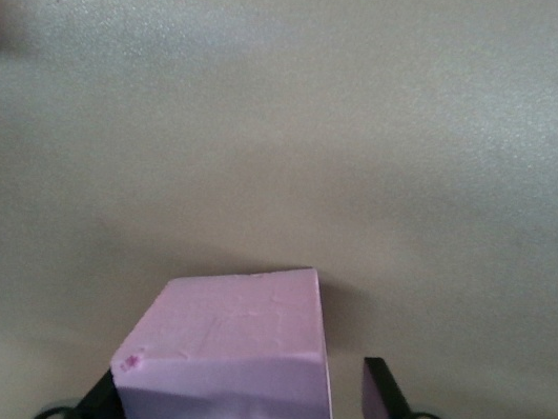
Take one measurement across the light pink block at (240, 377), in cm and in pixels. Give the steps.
Physical span ≈ 6.3 cm
Edge pixels: (117, 387), (326, 371)
Span in pixels = √((326 - 117)² + (387 - 371)²) = 210 px
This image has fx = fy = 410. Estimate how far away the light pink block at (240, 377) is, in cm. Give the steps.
Distance = focal length × physical span / span in pixels = 410 × 6.3 / 210 = 12.3 cm
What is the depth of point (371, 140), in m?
0.153
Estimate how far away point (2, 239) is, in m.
0.177
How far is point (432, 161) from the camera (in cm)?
15.4
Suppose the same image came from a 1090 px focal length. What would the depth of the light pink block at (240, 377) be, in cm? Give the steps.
Distance = focal length × physical span / span in pixels = 1090 × 6.3 / 210 = 32.7 cm
